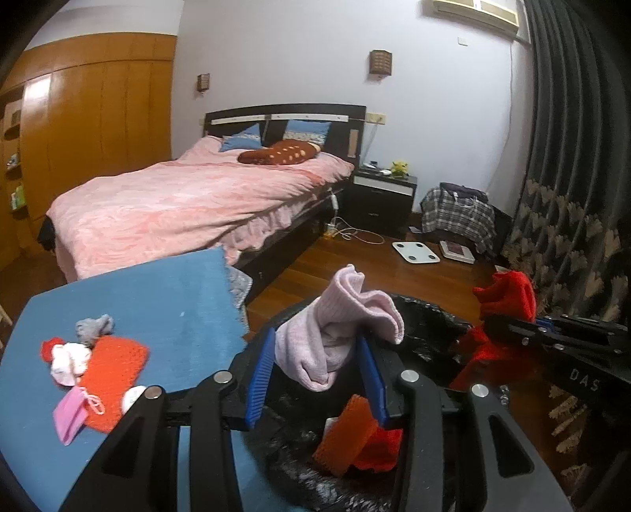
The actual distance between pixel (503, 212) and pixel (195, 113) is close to 3.6 m.
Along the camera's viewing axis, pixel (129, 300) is 0.3 m out.
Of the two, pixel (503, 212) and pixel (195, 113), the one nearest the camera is pixel (503, 212).
